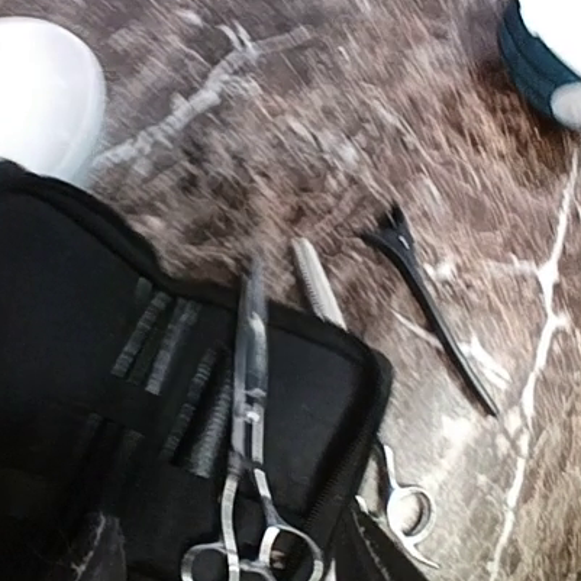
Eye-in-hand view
Choose right or left: where is the black case at (47, 393) relative to the gripper jaws in the photo?
[A] left
[B] right
[A]
In this image, would the black case at (47, 393) be right or left of the scissors at (249, 383)?
[A] left
[B] right
[A]
